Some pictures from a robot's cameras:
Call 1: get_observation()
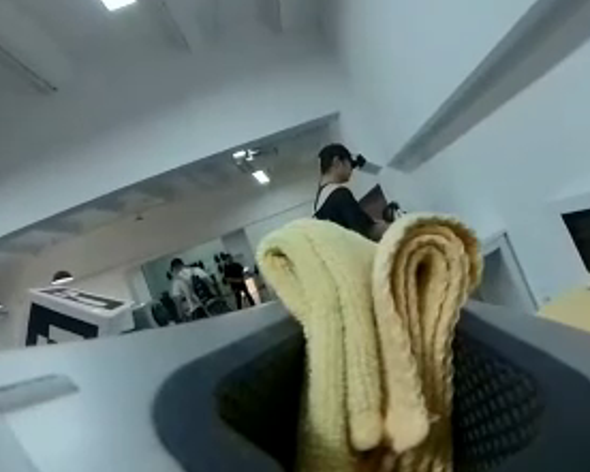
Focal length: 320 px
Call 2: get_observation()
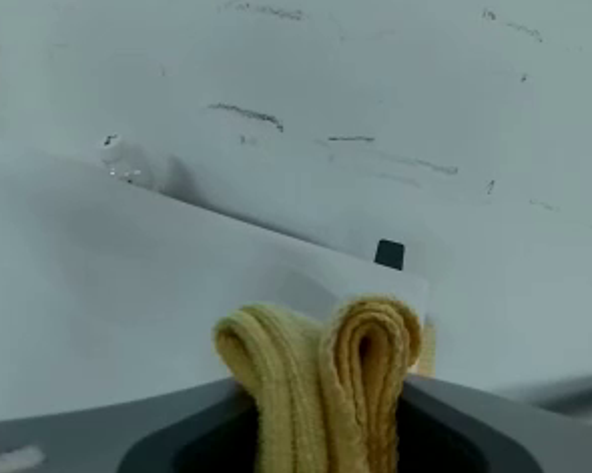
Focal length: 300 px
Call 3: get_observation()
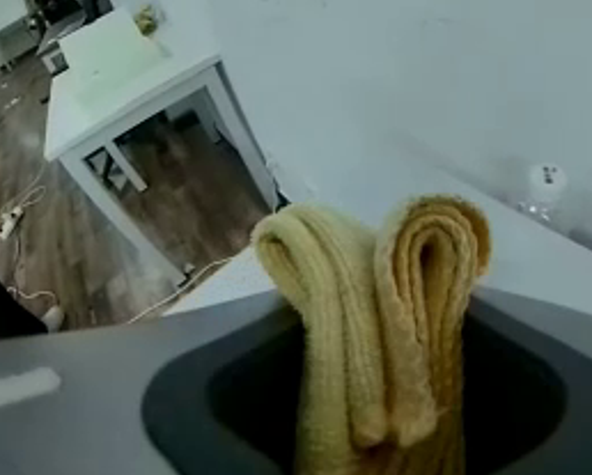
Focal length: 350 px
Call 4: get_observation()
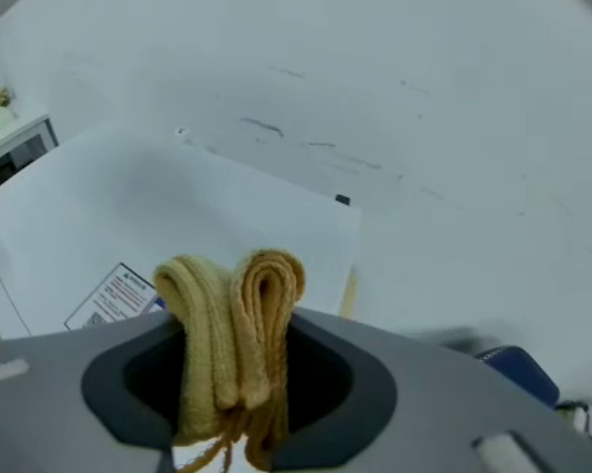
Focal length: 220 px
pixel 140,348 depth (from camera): 5.9 centimetres
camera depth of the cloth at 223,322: 7.9 centimetres
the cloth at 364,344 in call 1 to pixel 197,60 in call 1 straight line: 354.9 centimetres
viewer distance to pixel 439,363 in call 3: 9.4 centimetres
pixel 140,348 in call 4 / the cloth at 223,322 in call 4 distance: 3.1 centimetres
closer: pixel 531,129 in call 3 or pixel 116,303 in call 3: Pixel 531,129 in call 3
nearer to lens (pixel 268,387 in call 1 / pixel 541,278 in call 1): Pixel 268,387 in call 1
